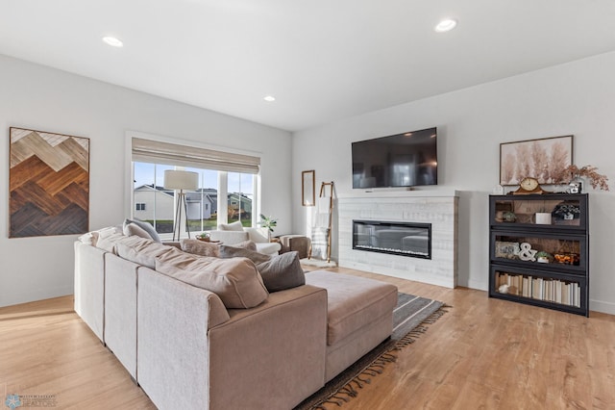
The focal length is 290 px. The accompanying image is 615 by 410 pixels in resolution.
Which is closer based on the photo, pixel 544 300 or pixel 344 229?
pixel 544 300

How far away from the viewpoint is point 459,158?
3961 mm

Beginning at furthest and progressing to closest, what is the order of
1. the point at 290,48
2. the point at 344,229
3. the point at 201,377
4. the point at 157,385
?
the point at 344,229 → the point at 290,48 → the point at 157,385 → the point at 201,377

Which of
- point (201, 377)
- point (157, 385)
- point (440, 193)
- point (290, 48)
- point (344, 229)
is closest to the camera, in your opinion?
point (201, 377)

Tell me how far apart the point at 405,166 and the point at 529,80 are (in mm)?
1716

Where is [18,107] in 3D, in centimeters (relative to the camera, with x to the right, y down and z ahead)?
(-315, -106, 315)

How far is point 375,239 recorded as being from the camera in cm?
475

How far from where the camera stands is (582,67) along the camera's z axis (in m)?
3.11

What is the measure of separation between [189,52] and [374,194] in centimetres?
317

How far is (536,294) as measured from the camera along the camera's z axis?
10.5 feet

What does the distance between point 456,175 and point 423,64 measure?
1.61 m

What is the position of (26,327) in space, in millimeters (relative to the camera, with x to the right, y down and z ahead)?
(-2484, 1083, 2555)

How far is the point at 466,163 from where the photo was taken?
3.90m

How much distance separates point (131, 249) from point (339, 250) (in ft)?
12.2

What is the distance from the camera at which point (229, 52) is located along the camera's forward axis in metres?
2.92

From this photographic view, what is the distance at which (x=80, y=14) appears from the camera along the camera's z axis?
2367 millimetres

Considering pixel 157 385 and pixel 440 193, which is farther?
pixel 440 193

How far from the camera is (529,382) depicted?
1812 mm

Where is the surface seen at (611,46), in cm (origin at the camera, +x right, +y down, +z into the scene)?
(301, -156, 286)

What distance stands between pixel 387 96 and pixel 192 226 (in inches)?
142

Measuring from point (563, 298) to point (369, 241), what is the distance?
247 centimetres

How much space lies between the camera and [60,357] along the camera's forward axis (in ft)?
6.79

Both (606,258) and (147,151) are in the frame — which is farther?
(147,151)
